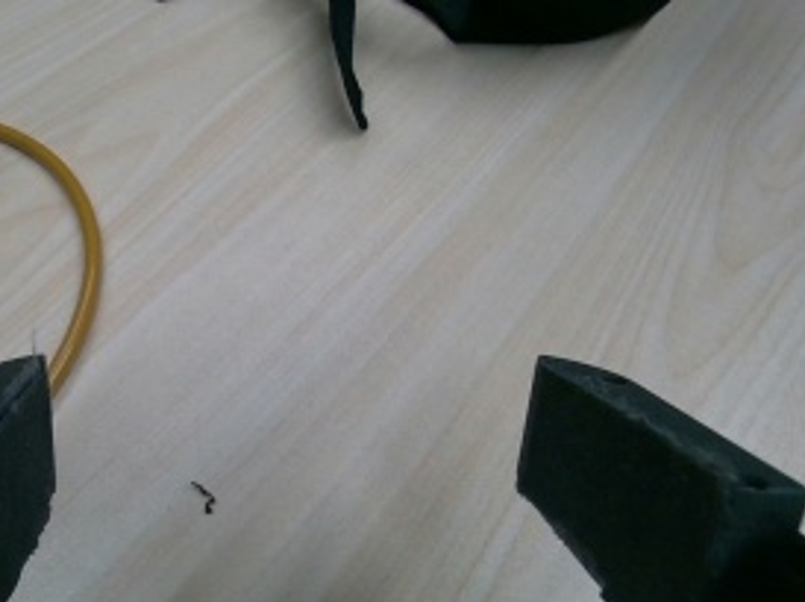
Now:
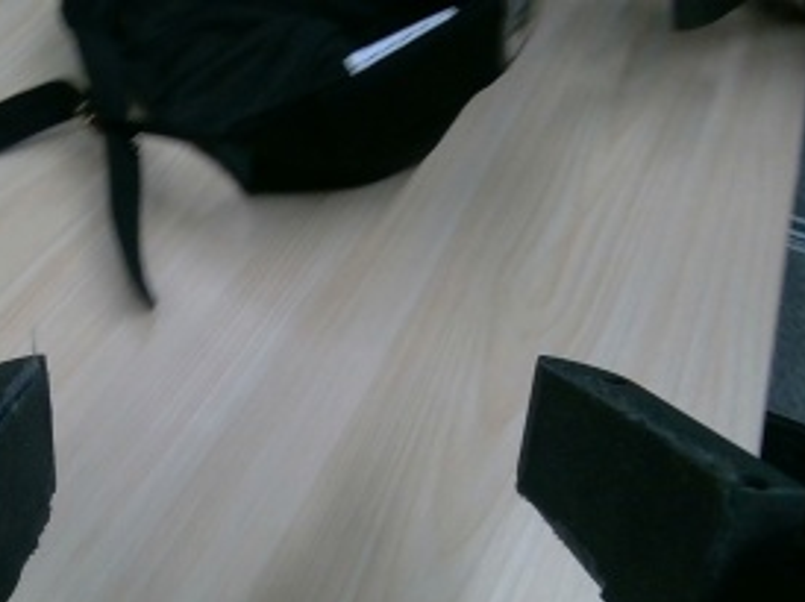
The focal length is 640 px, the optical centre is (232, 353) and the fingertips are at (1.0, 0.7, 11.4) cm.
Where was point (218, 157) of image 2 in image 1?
[423, 8]
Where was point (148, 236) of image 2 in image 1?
[357, 68]
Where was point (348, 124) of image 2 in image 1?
out of view
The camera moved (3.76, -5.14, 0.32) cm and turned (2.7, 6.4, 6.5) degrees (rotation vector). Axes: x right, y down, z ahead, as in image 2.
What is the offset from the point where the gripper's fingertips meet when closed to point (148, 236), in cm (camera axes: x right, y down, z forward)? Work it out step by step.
In image 1: (357, 68)
Lens distortion: small
Without the rotation = (357, 68) rotated by (-2.7, -6.4, -6.5) degrees = (252, 99)
Disparity in y = 99 − 236 = -137 px
Pixels from centre = 99 − 353 = -254 px
Depth = (focal length × move down − pixels from centre × move ahead) / disparity = (640 × (-5.14) − (-254) × 0.32) / (-137) = (-3289.6 − (-81.28)) / (-137) = -3208.32 / (-137) = 23.4 cm
Right of the camera = (x − centre x) × depth / focal length = (148 − 232) × 23.4 / 640 = -3.1 cm
Down from the camera = (y − centre y) × depth / focal length = (236 − 353) × 23.4 / 640 = -4.3 cm
Offset = (right, down, depth) − fingertips = (-3.1, -4.3, 23.4) − (1.0, 0.7, 11.4) = (-4.1, -5.0, 12.0) cm
Is that point where the fingertips would close? no
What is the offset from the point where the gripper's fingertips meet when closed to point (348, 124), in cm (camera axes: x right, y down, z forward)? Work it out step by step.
In image 1: out of view, so can't triangulate
Depth ≈ 20.5 cm
Right of the camera = (x − centre x) × depth / focal length = (348 − 232) × 20.5 / 640 = 3.7 cm
Down from the camera = (y − centre y) × depth / focal length = (124 − 353) × 20.5 / 640 = -7.3 cm
Offset = (right, down, depth) − fingertips = (3.7, -7.3, 20.5) − (1.0, 0.7, 11.4) = (2.7, -8.0, 9.1) cm
Is that point where the fingertips would close? no
